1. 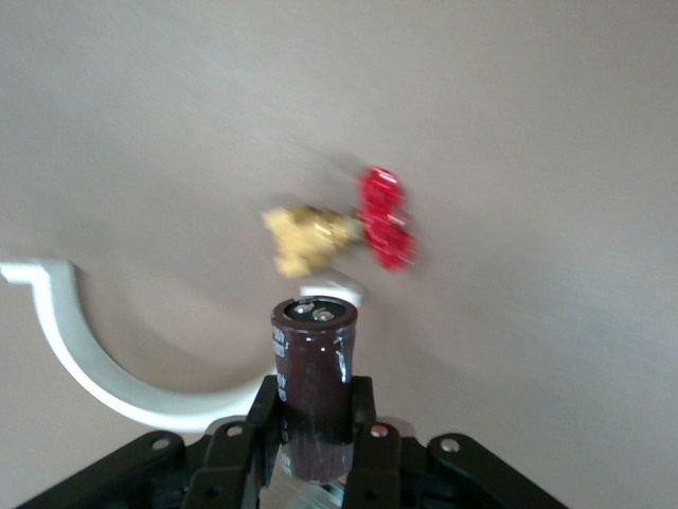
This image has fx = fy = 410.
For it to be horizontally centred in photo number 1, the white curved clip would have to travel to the right.
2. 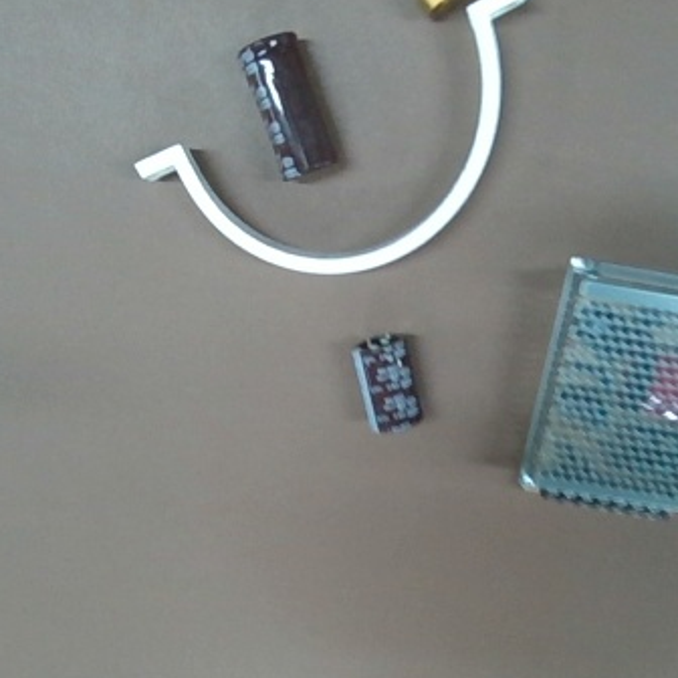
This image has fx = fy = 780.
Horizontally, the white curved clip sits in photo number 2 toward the right.
